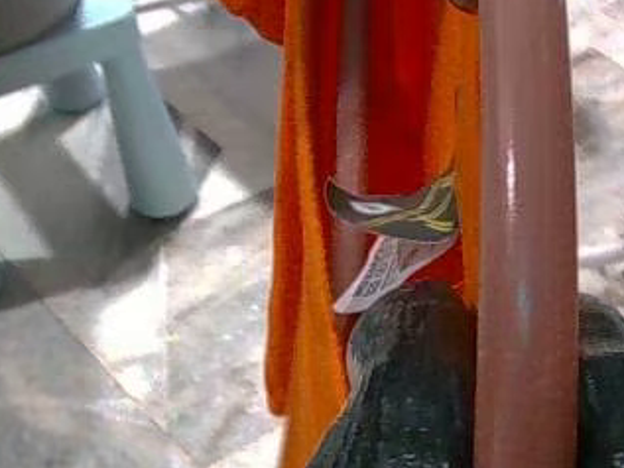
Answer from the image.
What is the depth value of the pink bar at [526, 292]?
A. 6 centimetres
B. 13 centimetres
A. 6 centimetres
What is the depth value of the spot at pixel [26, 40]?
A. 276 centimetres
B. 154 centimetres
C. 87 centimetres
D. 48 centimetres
C. 87 centimetres
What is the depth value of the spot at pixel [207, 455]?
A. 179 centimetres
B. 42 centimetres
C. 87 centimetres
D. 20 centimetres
C. 87 centimetres
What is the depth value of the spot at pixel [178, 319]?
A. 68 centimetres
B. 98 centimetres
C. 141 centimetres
B. 98 centimetres
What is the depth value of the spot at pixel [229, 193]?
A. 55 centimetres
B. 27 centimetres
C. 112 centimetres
C. 112 centimetres
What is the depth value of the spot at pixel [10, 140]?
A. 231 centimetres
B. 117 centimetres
B. 117 centimetres
